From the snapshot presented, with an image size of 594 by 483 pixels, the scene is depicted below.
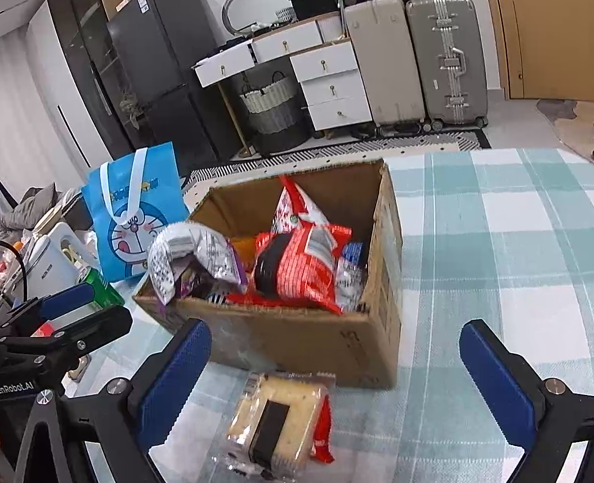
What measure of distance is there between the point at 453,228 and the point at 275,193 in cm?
21.7

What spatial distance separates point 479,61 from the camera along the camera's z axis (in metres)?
1.29

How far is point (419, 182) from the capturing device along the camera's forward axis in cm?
42.7

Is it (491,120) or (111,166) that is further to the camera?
(491,120)

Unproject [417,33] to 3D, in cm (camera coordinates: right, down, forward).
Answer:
(65.4, -120.9, 133.7)

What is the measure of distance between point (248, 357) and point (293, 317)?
103mm

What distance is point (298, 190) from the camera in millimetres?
303

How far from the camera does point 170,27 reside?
1.86 meters

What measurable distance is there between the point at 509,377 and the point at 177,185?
0.69m

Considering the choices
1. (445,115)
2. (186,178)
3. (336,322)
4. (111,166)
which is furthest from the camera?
(186,178)

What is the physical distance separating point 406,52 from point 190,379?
1912mm

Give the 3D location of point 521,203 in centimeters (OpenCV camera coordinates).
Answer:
(29.2, -5.0, 31.4)

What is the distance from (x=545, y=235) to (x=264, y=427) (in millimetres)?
353

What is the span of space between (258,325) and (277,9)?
272.0 cm

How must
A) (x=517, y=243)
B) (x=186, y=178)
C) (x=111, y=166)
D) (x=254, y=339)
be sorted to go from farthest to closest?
(x=186, y=178) → (x=111, y=166) → (x=517, y=243) → (x=254, y=339)

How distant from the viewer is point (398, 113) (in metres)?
1.77

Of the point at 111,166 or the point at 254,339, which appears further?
the point at 111,166

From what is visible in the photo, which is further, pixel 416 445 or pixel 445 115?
pixel 445 115

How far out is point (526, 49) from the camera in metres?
1.57

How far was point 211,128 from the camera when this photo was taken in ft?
7.91

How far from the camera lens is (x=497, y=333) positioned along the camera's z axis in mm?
216

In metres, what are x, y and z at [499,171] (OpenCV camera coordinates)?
(0.306, -0.108, 0.377)

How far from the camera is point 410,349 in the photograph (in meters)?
0.24
